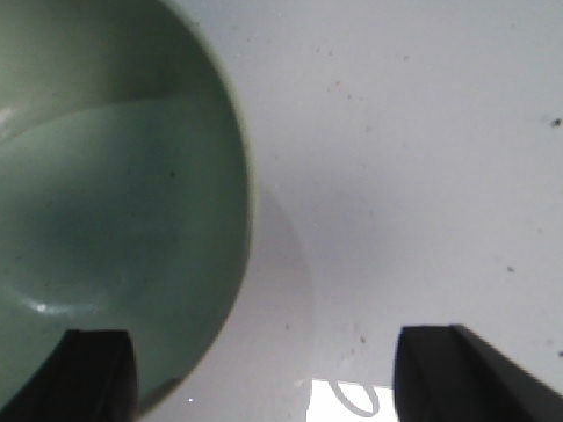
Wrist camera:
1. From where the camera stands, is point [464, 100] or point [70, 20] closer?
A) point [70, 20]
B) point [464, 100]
A) point [70, 20]
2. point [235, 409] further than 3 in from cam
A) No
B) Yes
B) Yes
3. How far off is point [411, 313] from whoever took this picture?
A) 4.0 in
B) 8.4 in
B) 8.4 in
